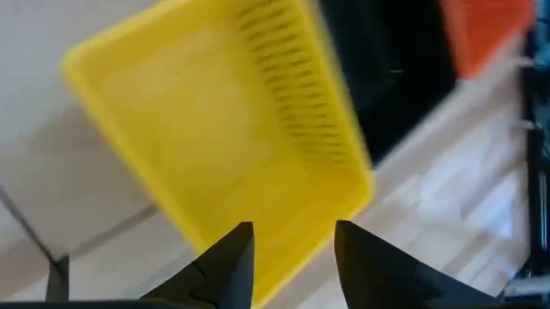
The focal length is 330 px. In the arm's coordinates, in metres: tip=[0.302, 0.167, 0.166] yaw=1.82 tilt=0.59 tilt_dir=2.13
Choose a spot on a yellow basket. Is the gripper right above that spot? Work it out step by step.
Yellow basket: at (206, 83)
Going straight down, the gripper lands at: (168, 175)
Error right in the picture ≈ 0.029 m
Error up in the picture ≈ 0.064 m
Picture right, in the arm's axes = (cos(yaw), sin(yaw)) = (cos(1.82), sin(1.82)) = (-0.247, 0.969)
Picture up, in the arm's axes = (-sin(yaw), cos(yaw)) = (-0.969, -0.247)
Move = error right × picture right + error up × picture up = 0.029 × (-0.247, 0.969) + 0.064 × (-0.969, -0.247) = (-0.069, 0.012) m
Target = tip + move = (0.302, 0.167) + (-0.069, 0.012) = (0.233, 0.179) m
Distance to move = √((-0.069)² + 0.012²) = 0.070 m
Lined up (within 0.02 m)? 0.070 ≥ 0.02, so no
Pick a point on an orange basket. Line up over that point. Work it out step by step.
Orange basket: at (485, 18)
Going straight down, the gripper lands at: (168, 175)
Error right in the picture ≈ 0.262 m
Error up in the picture ≈ 0.126 m
Picture right, in the arm's axes = (cos(yaw), sin(yaw)) = (cos(1.82), sin(1.82)) = (-0.247, 0.969)
Picture up, in the arm's axes = (-sin(yaw), cos(yaw)) = (-0.969, -0.247)
Move = error right × picture right + error up × picture up = 0.262 × (-0.247, 0.969) + 0.126 × (-0.969, -0.247) = (-0.187, 0.223) m
Target = tip + move = (0.302, 0.167) + (-0.187, 0.223) = (0.115, 0.390) m
Distance to move = √((-0.187)² + 0.223²) = 0.291 m
Lined up before moving (within 0.02 m)? 0.291 ≥ 0.02, so no
